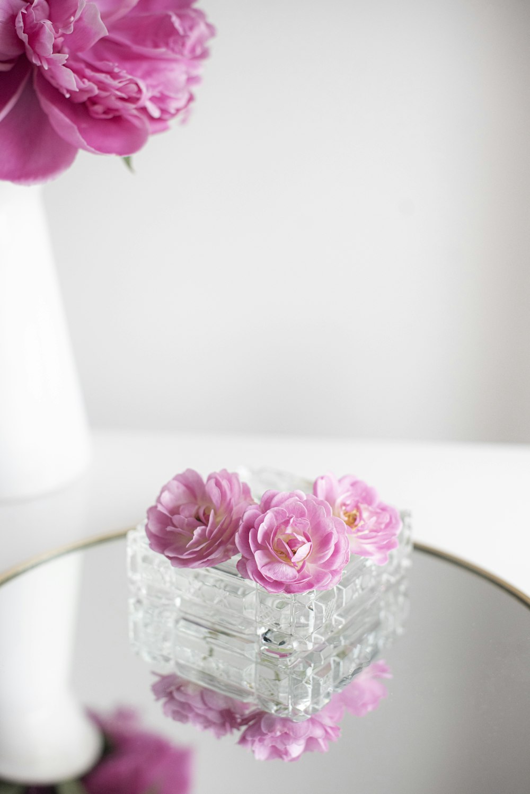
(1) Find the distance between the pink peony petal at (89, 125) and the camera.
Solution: 68.6 cm
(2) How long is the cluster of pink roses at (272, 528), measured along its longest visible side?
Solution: 11.1 cm
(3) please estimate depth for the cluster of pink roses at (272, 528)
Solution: 57.1 cm
